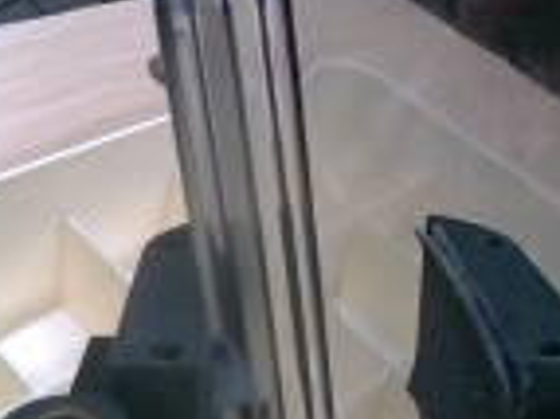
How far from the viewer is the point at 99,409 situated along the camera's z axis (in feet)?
0.23

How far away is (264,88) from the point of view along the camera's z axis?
0.08 meters

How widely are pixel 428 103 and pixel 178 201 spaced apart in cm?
21.4

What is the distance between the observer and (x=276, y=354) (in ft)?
0.27

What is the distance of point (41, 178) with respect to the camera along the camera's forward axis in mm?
305

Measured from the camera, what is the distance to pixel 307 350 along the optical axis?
0.08 meters

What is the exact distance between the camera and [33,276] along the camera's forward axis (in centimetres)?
33.0

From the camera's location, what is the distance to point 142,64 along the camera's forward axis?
20.24 inches

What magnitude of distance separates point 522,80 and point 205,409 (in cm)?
14.6

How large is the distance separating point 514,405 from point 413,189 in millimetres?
97

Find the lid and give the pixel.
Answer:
(507, 1)

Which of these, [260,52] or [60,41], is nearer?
[260,52]

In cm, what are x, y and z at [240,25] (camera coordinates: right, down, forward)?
(-0.4, -1.6, 7.5)

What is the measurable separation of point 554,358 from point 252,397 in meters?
0.03

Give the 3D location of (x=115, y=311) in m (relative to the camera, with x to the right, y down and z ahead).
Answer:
(-0.063, 0.039, 0.323)

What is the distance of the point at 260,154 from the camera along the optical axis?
77 millimetres
